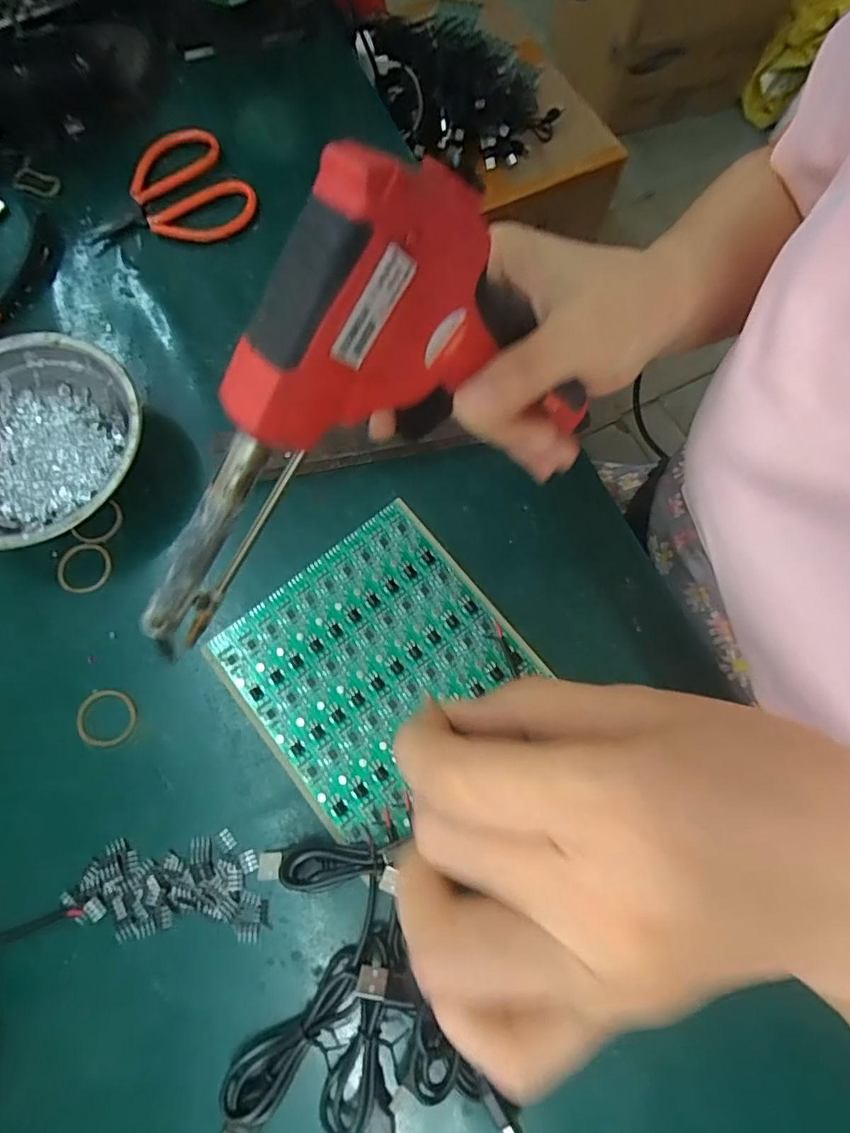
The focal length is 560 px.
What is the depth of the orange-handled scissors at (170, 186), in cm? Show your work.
Edge pixels: (95, 229), (247, 229)
Real span across the view ~ 10.6 cm
Apparent span = 247 - 95 = 152 px
Distance = focal length * real span / apparent span = 560 * 10.6 / 152 = 39.1 cm
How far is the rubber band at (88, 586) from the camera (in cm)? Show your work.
Edge pixels: (56, 568), (112, 568)
Real span across the view ~ 3.2 cm
Apparent span = 112 - 56 = 56 px
Distance = focal length * real span / apparent span = 560 * 3.2 / 56 = 32.0 cm
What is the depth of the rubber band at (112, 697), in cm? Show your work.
Edge pixels: (75, 718), (138, 718)
Real span across the view ~ 3.4 cm
Apparent span = 138 - 75 = 63 px
Distance = focal length * real span / apparent span = 560 * 3.4 / 63 = 30.2 cm
